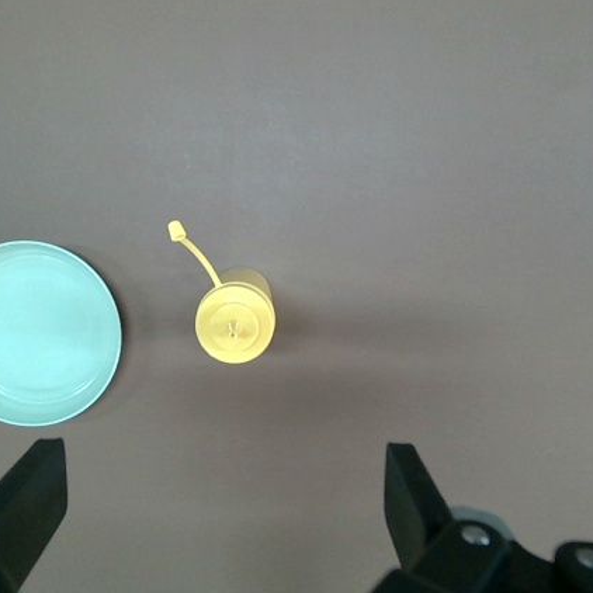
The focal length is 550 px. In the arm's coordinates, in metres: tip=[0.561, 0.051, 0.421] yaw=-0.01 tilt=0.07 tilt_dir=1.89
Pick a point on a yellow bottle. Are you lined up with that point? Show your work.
Yellow bottle: at (236, 312)
Spot straight below the gripper: (257, 321)
Gap right in the picture ≈ -0.016 m
Gap up in the picture ≈ 0.007 m
Picture right, in the arm's axes = (cos(yaw), sin(yaw)) = (cos(-0.01), sin(-0.01)) = (1.000, -0.010)
Picture up, in the arm's axes = (-sin(yaw), cos(yaw)) = (0.010, 1.000)
Move = gap right × picture right + gap up × picture up = -0.016 × (1.000, -0.010) + 0.007 × (0.010, 1.000) = (-0.016, 0.007) m
New position = tip + move = (0.561, 0.051) + (-0.016, 0.007) = (0.545, 0.058) m
Distance to move = √((-0.016)² + 0.007²) = 0.017 m
Lined up (within 0.02 m)? 0.017 < 0.02, so yes
